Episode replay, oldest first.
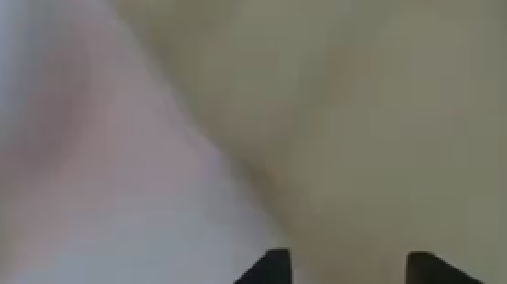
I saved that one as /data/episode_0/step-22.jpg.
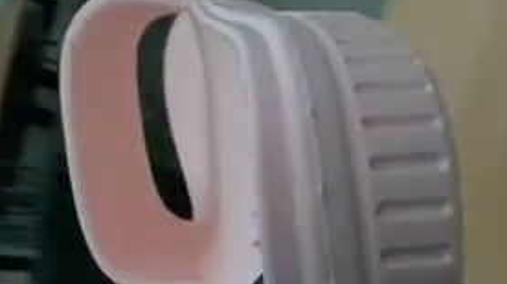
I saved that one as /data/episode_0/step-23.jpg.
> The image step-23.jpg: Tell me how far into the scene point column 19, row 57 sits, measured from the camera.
2660 mm
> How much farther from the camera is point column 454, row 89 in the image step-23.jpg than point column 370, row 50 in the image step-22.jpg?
55 mm
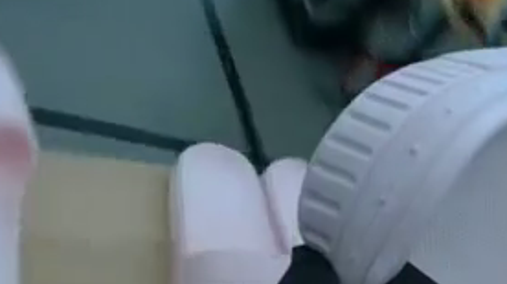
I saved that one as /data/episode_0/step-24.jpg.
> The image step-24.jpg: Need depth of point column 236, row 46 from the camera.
2976 mm
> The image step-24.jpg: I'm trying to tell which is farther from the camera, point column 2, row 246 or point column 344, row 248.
point column 2, row 246
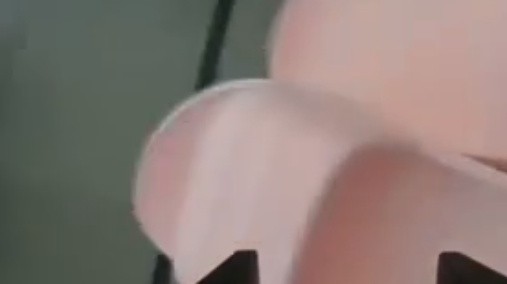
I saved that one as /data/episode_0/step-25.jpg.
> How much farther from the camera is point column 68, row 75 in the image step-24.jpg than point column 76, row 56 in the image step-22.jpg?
1908 mm
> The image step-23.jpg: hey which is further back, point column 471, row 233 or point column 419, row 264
point column 471, row 233
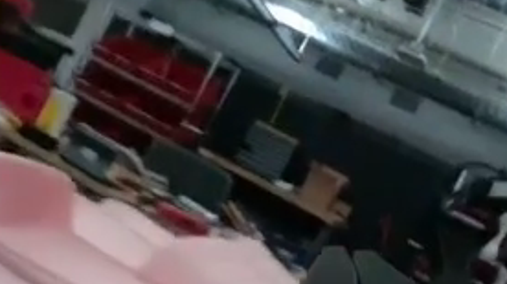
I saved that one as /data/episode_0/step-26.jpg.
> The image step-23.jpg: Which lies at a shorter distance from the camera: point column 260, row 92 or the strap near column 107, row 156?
point column 260, row 92
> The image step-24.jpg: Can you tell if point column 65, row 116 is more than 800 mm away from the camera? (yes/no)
yes
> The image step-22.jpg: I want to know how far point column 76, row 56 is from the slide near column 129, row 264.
95 mm
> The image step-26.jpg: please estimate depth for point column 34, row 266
309 mm
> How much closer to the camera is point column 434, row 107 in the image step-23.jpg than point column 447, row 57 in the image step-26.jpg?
4415 mm
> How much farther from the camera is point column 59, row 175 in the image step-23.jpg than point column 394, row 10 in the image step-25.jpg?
2201 mm
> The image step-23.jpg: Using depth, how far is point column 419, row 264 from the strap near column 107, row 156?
130 mm
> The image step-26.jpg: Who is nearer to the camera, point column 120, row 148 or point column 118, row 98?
point column 120, row 148
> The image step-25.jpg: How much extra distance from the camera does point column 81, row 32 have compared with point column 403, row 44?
2155 mm
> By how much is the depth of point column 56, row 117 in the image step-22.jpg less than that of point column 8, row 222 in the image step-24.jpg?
99 mm
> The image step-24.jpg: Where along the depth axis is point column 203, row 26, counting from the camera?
2933 mm
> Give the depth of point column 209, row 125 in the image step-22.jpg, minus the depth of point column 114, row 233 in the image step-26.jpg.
-191 mm
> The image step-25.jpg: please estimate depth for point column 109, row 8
2314 mm
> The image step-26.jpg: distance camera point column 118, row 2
5127 mm
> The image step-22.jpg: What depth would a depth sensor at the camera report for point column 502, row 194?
220 mm
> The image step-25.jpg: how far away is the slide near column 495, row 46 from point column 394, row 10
47 mm
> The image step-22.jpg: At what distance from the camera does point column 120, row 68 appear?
264 mm
